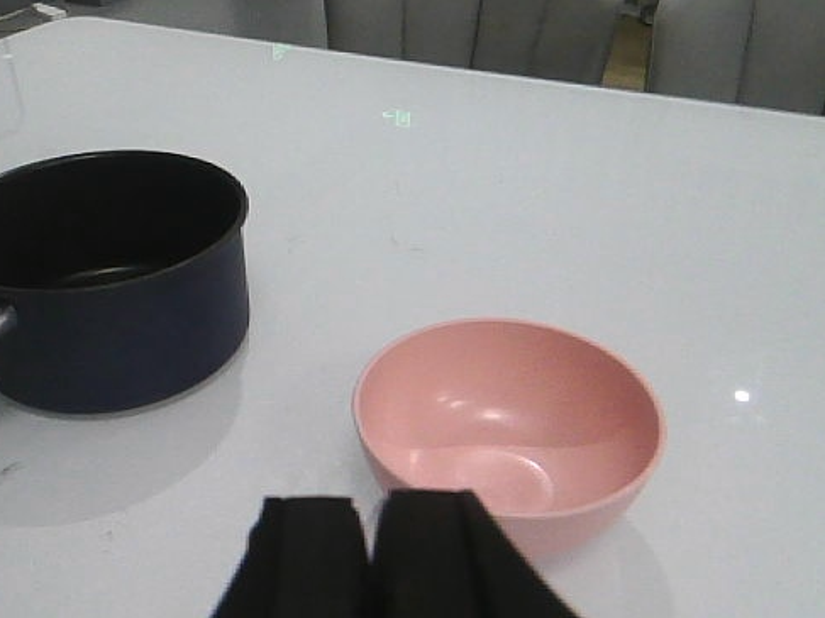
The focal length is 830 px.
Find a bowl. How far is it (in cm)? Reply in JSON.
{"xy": [515, 412], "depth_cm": 42.4}
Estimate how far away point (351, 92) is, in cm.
87.6
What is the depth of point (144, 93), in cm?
88.1
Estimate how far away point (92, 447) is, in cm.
43.4
